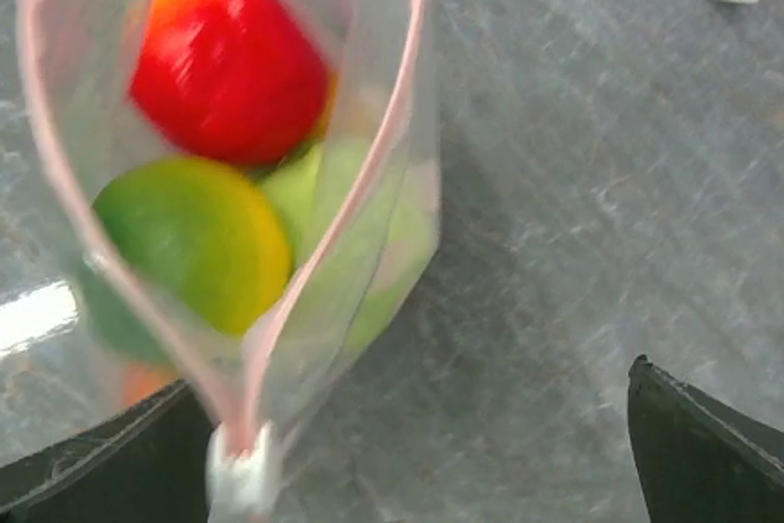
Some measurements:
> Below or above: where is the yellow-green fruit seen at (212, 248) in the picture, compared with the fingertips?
above
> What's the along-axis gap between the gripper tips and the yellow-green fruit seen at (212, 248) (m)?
roughly 0.068 m
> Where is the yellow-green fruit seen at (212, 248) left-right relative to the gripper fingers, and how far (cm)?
6.7 cm left
